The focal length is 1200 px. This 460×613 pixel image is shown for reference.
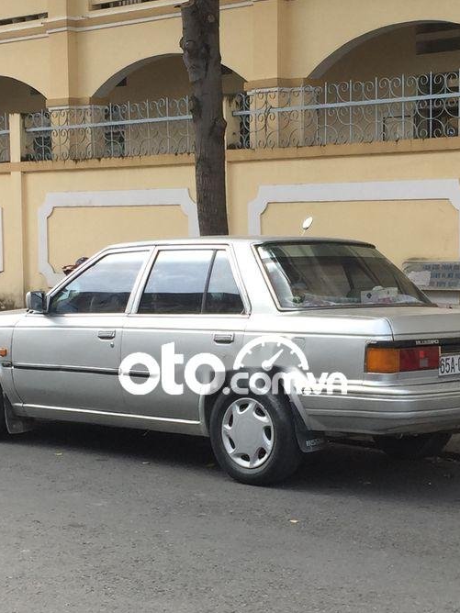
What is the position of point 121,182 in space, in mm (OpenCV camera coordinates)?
(-1511, -1732, 16891)

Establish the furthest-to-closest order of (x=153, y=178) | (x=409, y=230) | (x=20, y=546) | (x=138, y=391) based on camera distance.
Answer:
1. (x=153, y=178)
2. (x=409, y=230)
3. (x=138, y=391)
4. (x=20, y=546)

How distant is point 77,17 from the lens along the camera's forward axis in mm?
19080

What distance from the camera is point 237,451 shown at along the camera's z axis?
754cm

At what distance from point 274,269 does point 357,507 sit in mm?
1673

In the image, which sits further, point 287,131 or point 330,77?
point 330,77

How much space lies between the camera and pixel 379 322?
6909 mm

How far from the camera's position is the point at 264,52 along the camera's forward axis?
16.4 meters

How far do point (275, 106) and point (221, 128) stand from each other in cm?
406

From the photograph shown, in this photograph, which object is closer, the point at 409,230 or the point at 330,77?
the point at 409,230

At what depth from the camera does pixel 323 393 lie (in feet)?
23.3

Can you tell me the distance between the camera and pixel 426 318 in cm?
711

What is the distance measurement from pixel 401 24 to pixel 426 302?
8316 mm

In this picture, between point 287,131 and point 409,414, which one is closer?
point 409,414

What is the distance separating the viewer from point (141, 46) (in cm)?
1842

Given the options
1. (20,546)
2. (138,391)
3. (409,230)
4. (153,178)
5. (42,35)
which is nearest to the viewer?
(20,546)

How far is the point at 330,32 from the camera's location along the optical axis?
16.1m

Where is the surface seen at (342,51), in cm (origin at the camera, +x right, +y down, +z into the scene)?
(150, -340, 1626)

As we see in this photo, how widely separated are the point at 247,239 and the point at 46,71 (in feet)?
40.6

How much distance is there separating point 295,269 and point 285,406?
3.23 feet

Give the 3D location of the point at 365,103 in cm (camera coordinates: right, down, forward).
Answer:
(153, -229, 1371)

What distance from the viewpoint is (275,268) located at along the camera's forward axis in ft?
25.5

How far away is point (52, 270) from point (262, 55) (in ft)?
14.5
